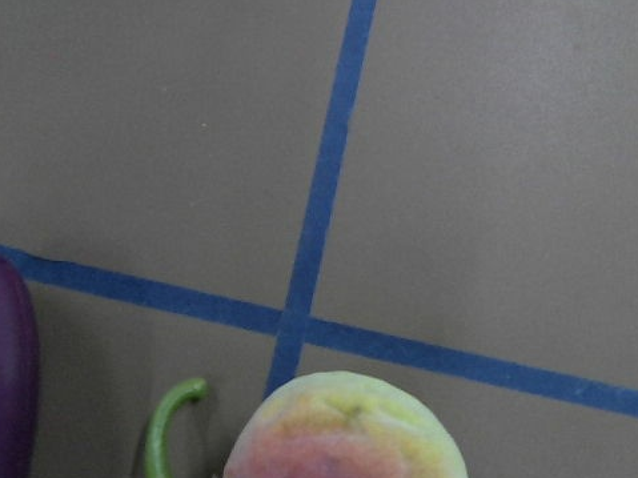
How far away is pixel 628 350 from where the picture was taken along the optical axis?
231 mm

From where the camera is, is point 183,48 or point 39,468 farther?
point 183,48

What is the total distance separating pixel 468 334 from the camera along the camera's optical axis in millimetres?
232

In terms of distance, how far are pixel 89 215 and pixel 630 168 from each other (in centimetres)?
21.4

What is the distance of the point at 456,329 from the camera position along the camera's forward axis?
0.232 m

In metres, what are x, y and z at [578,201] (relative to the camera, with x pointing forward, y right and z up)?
(0.239, 0.103, 0.015)

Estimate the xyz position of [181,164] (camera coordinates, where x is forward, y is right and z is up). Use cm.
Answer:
(24.2, -5.3, 2.9)

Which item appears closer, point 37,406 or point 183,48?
point 37,406

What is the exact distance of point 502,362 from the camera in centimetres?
23.0

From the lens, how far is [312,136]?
9.57 inches

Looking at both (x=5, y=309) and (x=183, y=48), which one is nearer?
(x=5, y=309)

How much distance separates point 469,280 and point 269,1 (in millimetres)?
139

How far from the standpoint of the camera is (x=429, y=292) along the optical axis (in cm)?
23.4

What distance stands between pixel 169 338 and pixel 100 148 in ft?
0.259

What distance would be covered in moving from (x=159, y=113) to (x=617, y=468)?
22.0 centimetres

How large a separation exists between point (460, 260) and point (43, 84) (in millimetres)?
178

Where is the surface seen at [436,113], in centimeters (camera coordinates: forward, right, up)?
(24.4, 4.7, 5.0)

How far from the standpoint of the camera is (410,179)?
240 mm

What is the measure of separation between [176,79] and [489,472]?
0.630 feet

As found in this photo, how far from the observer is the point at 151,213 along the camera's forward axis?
239 millimetres

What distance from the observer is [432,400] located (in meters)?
0.229
